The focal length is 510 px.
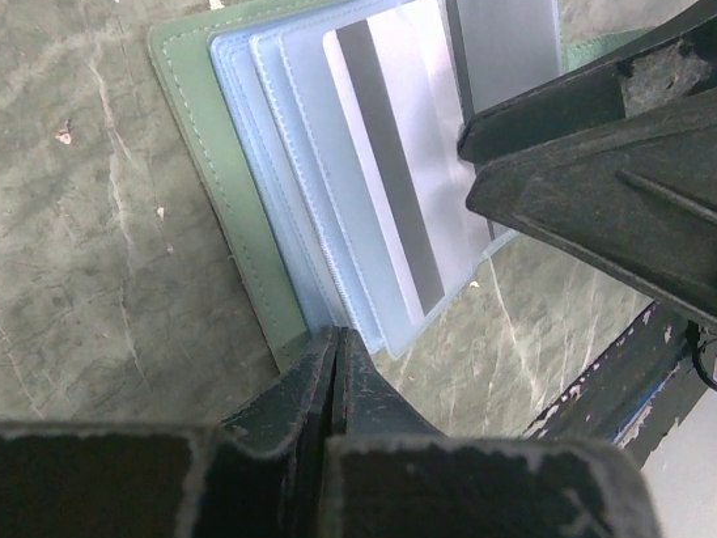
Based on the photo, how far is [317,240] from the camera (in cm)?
14.0

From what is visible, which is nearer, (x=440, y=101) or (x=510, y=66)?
(x=440, y=101)

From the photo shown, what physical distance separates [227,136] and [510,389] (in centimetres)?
17.0

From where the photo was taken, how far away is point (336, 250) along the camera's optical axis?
0.14m

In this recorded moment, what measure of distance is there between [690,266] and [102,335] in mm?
147

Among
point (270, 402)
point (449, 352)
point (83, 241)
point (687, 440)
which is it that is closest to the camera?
point (270, 402)

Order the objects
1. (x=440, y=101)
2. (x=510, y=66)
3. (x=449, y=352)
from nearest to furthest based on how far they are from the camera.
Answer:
(x=440, y=101) → (x=510, y=66) → (x=449, y=352)

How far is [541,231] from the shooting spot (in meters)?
0.13

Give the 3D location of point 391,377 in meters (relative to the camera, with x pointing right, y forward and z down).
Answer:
(0.012, 0.182, 0.039)

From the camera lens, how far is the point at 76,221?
0.370 feet

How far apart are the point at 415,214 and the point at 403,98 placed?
0.03m

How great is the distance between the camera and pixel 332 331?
141 mm

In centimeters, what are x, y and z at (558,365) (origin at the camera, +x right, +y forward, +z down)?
(10.0, 25.5, 4.9)

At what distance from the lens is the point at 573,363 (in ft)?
0.87

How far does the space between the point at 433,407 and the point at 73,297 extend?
135 mm

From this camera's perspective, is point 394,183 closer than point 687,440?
Yes

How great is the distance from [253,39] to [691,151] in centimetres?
10.3

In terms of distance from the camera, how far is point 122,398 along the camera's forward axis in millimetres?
125

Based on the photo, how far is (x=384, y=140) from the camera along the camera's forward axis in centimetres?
14.5

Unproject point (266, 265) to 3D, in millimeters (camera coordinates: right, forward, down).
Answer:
(-25, 140, -1)

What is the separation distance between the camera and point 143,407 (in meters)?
0.13

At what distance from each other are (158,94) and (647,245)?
4.92 inches

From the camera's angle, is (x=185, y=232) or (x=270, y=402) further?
(x=185, y=232)
